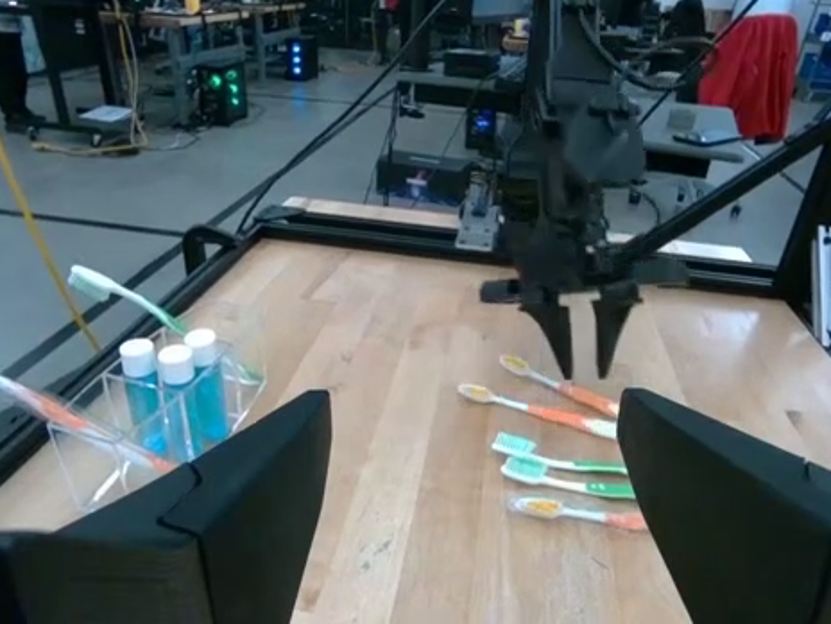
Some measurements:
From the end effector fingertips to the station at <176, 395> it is 35.4 cm.
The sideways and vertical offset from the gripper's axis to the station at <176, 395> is 18.3 cm to the left and 14.3 cm down.
